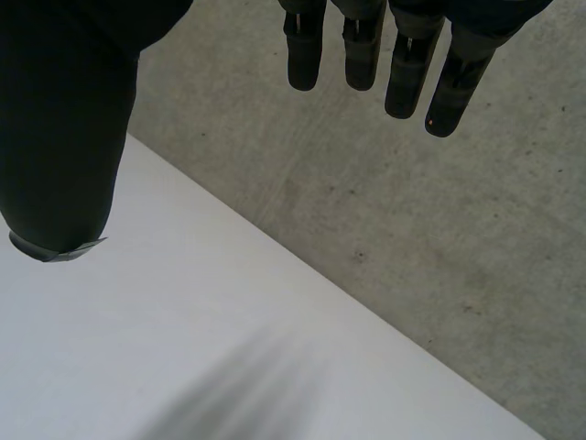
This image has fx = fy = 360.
The point at (423, 311) appears at a camera distance of 0.643 m.
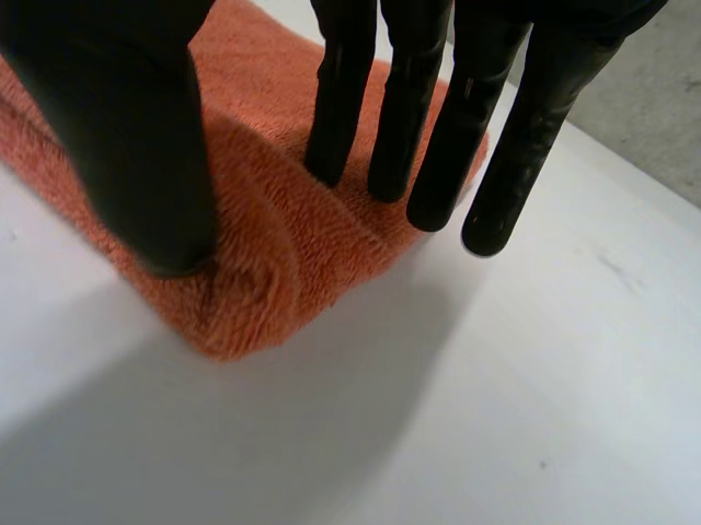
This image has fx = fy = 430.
The point at (547, 389) appears at a camera distance of 0.168 m.
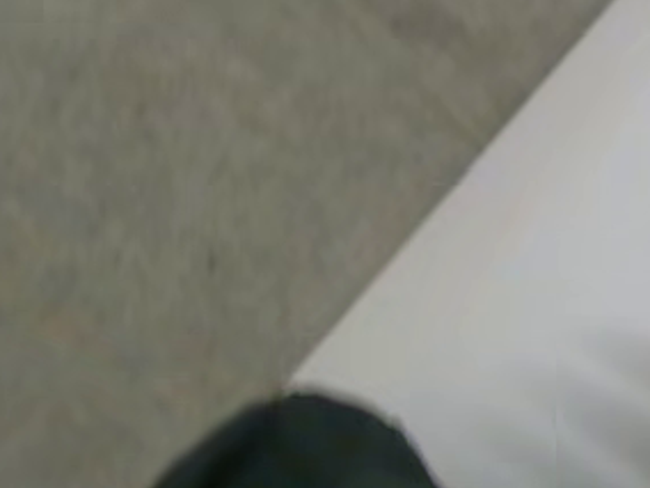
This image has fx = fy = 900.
The point at (53, 374) appears at a camera distance of 0.657 m.
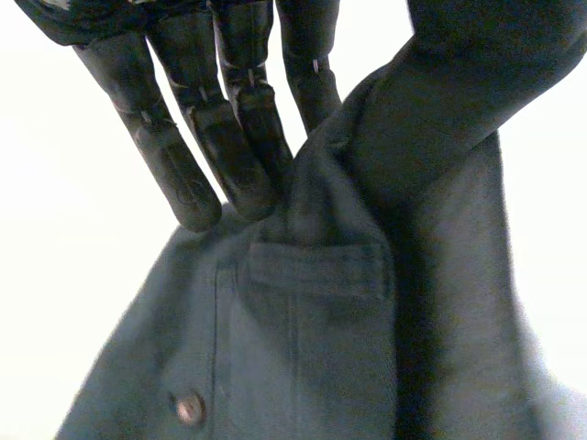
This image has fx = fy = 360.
The point at (60, 302) appears at a camera distance of 0.424 m.
